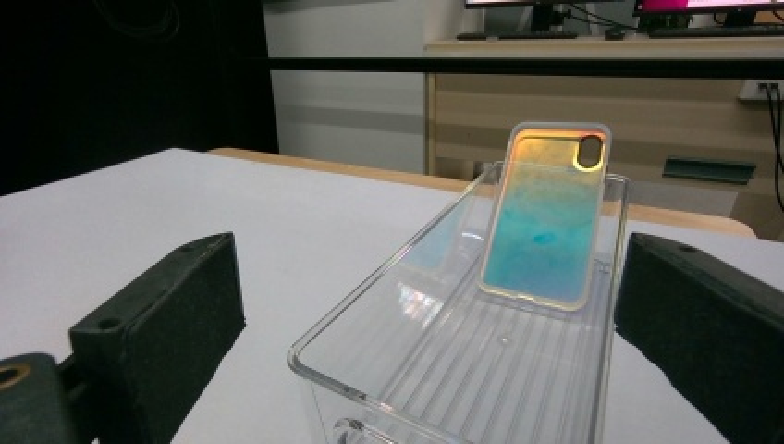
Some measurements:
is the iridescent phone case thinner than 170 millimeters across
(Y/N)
Y

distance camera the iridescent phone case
around 291 millimeters

